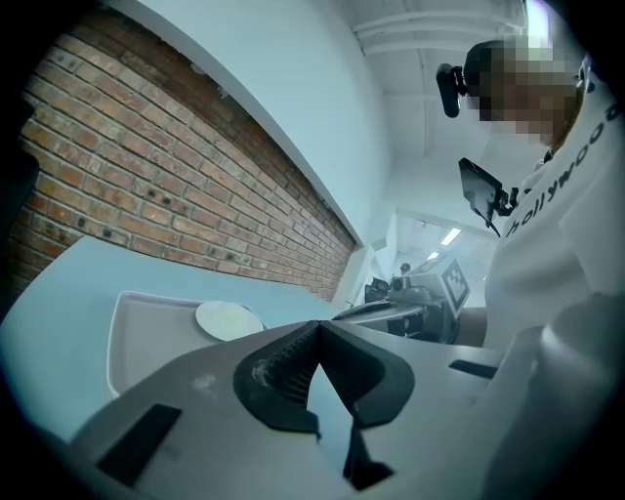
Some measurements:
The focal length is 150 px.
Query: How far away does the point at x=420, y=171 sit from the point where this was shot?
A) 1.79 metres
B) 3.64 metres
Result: A) 1.79 metres
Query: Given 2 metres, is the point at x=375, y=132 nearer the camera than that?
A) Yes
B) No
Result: A) Yes
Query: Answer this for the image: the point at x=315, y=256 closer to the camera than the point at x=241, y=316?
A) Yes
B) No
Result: B) No
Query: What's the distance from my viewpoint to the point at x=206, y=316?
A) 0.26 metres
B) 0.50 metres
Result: A) 0.26 metres
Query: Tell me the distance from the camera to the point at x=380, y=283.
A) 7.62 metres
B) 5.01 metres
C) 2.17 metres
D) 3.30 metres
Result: C) 2.17 metres
